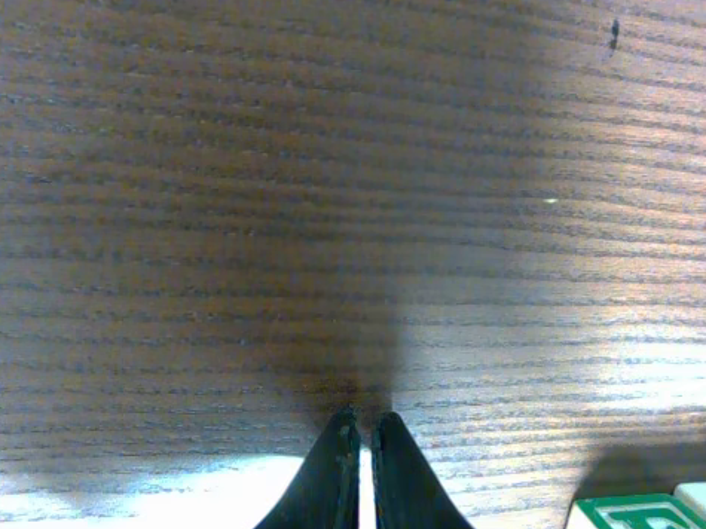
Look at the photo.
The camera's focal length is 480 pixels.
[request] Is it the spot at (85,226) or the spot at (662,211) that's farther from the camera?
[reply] The spot at (662,211)
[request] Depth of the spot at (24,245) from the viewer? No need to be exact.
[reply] 3 inches
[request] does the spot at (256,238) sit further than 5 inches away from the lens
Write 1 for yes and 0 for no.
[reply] 0
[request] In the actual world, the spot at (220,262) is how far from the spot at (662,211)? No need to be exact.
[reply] 3 inches
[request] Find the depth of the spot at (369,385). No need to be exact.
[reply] 4 inches
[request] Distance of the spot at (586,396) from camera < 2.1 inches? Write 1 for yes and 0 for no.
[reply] 0
